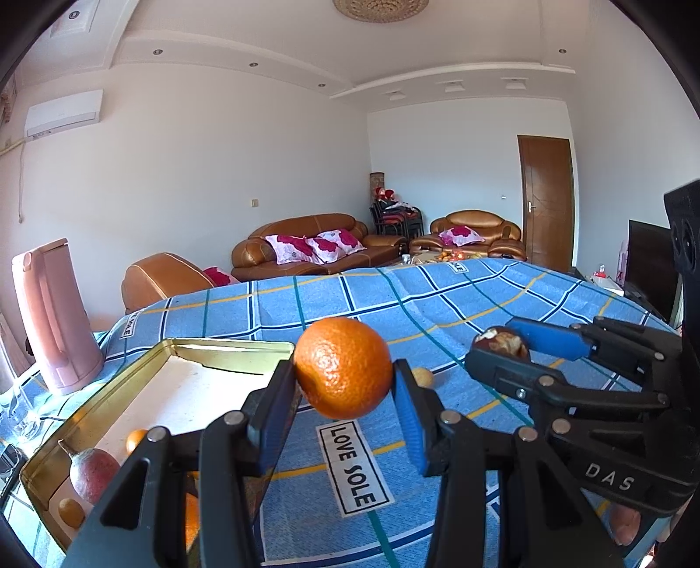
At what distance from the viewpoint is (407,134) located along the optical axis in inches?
148.87

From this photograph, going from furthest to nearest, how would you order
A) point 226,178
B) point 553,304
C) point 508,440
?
point 226,178 > point 553,304 > point 508,440

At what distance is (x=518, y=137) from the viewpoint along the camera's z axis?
281.9cm

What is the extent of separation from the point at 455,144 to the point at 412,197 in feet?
3.887

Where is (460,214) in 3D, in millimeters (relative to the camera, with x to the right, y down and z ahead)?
(1694, -1212, 3457)

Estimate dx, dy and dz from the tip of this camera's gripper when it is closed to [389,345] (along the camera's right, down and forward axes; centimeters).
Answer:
(6.2, 2.6, 21.1)

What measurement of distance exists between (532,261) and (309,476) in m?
4.381

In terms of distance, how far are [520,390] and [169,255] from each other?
157.9 centimetres

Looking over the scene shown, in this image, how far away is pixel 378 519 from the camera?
0.128m

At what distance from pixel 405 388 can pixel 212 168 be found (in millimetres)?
2874

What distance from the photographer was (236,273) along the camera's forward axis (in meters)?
2.469

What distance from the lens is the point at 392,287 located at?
439 mm

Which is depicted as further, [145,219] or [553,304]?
[145,219]

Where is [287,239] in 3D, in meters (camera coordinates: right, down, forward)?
(-0.537, -0.576, 2.525)

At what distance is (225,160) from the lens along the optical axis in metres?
2.341

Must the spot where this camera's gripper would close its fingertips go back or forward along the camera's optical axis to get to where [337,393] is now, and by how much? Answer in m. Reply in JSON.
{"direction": "back", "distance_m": 0.031}

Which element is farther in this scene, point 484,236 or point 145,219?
point 484,236

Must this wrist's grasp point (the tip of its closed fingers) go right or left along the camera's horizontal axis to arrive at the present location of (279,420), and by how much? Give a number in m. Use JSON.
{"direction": "left", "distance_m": 0.022}

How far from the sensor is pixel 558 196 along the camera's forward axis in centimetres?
278.5

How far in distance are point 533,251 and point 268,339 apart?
14.048ft

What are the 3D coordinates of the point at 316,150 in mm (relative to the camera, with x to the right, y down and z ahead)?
(-365, -2067, 3294)

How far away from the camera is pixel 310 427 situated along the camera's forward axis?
0.721 feet

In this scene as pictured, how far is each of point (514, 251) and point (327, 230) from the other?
2334 mm

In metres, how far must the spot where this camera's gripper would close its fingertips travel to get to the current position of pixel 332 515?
0.108

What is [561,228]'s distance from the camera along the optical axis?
2912mm

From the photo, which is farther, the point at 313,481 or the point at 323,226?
the point at 323,226

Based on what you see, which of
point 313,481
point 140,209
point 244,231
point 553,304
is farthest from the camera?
point 244,231
